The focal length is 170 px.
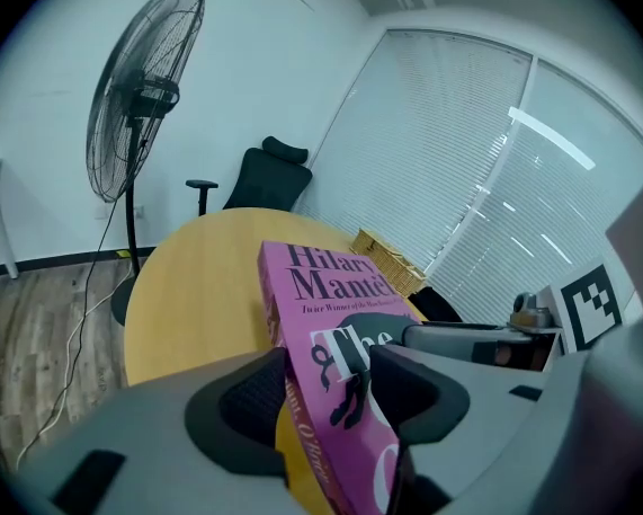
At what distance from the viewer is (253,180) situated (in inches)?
42.44

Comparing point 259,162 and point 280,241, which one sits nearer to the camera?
point 280,241

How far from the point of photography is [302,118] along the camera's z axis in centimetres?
109.7

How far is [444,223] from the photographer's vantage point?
27.98 inches

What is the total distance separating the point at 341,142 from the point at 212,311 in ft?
4.016

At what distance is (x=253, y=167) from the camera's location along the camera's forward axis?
1064 mm

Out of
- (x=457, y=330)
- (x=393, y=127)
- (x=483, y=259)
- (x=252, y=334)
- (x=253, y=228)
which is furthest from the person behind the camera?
(x=393, y=127)

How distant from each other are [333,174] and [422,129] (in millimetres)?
606

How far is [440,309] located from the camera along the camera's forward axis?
0.512m

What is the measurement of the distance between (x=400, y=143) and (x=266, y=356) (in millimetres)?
1103

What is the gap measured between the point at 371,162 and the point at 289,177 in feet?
1.807

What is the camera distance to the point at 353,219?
102.6 cm

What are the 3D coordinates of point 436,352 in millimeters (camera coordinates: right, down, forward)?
(84, 68, 99)

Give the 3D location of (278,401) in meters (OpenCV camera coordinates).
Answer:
(-0.023, 0.076, 0.071)

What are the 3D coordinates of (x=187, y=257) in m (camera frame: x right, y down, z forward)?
(-0.237, -0.002, 0.257)

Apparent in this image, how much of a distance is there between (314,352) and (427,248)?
33.91 inches

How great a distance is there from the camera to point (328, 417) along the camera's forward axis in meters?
0.074

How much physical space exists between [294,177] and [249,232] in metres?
0.860

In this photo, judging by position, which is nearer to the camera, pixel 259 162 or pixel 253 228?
pixel 253 228

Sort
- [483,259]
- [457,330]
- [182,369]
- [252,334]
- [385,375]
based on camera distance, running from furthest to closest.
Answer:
[483,259] > [252,334] > [182,369] > [457,330] > [385,375]

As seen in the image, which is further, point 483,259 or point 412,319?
point 483,259

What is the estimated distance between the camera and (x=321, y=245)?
57.7cm

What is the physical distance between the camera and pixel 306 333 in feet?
0.365
